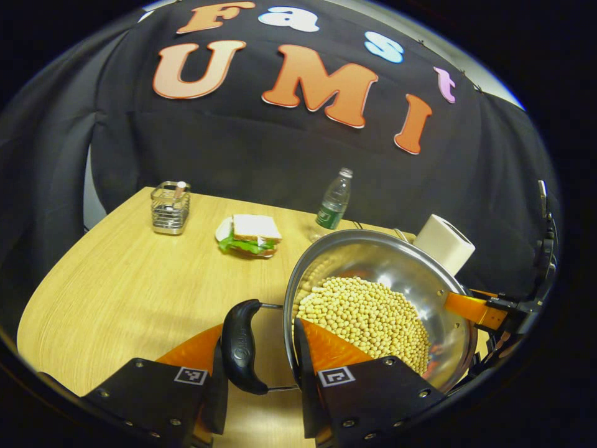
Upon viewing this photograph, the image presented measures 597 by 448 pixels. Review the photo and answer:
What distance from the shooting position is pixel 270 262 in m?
0.412

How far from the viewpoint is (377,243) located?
27.8 cm

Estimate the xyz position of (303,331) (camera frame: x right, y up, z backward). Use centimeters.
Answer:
(0.6, -8.3, -11.8)

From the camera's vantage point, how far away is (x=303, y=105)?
537 mm

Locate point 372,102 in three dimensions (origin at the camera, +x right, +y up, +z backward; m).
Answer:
(0.279, 0.467, -0.537)

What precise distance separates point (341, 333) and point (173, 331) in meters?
0.219

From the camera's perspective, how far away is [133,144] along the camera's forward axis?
1.639ft

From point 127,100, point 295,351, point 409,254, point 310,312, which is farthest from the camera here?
point 127,100

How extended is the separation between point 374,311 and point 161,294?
317 mm

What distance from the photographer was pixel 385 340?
19.2 centimetres

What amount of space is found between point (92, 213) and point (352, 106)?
108.7 centimetres

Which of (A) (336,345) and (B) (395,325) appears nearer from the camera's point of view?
(A) (336,345)

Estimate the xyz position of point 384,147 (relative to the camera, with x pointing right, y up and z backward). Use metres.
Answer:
(0.318, 0.304, -0.623)

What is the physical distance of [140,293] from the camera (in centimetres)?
22.1

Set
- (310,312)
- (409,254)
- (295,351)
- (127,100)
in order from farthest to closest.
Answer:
1. (127,100)
2. (409,254)
3. (310,312)
4. (295,351)

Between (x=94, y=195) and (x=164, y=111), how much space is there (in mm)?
468

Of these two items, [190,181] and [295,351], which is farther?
[190,181]

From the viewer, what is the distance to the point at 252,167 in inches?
25.32

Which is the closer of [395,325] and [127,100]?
[395,325]

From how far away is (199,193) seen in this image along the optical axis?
0.668 metres

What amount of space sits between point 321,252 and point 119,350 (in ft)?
0.989

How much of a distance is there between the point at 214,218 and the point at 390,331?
49.1 cm

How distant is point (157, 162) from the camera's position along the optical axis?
1.868 ft
